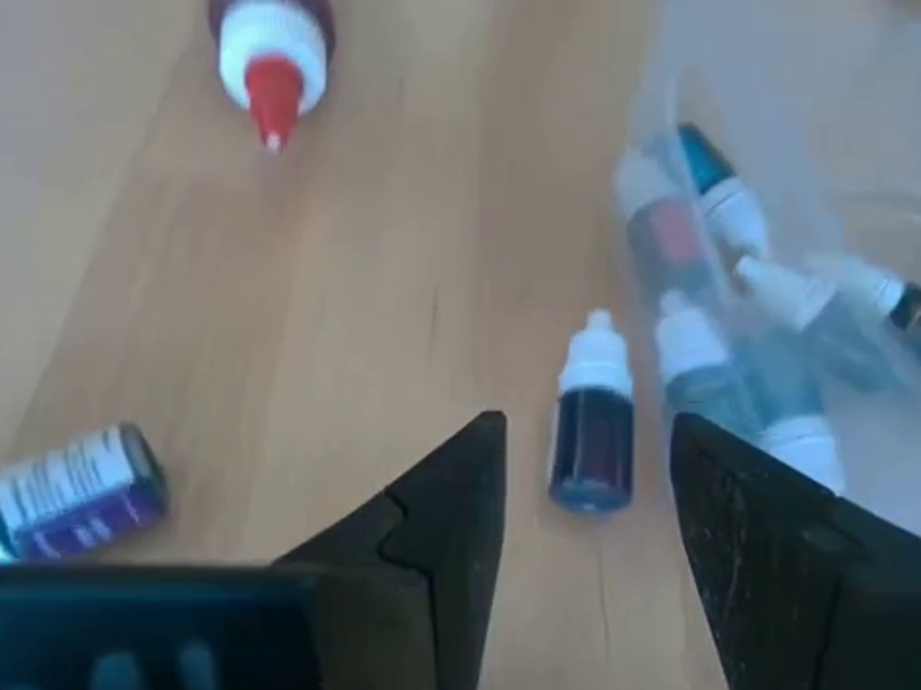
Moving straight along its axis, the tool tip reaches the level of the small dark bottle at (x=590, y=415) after 0.030 meters.
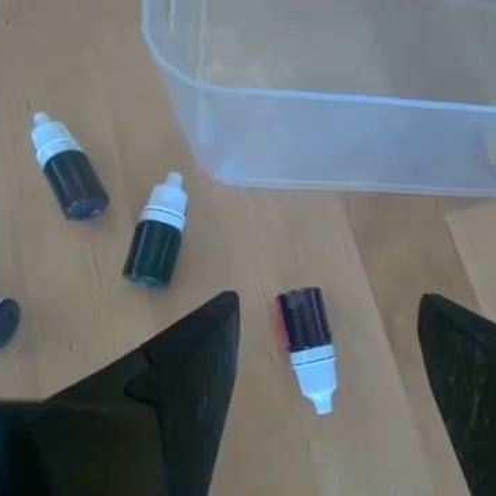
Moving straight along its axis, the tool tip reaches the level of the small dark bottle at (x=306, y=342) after 0.056 meters.
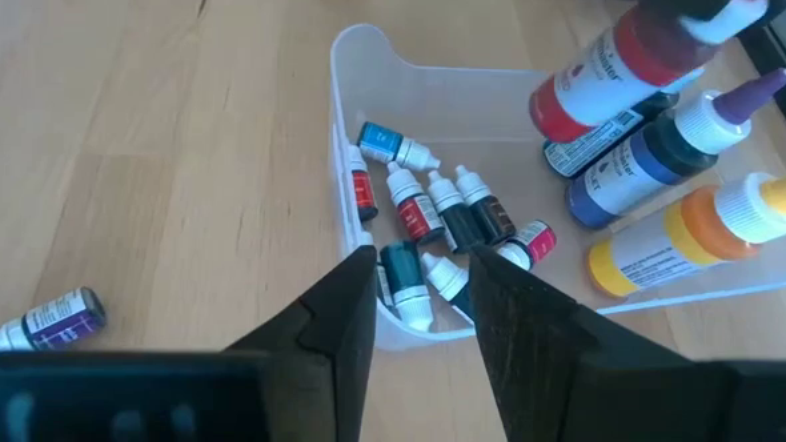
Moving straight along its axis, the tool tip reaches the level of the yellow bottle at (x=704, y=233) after 0.076 meters.
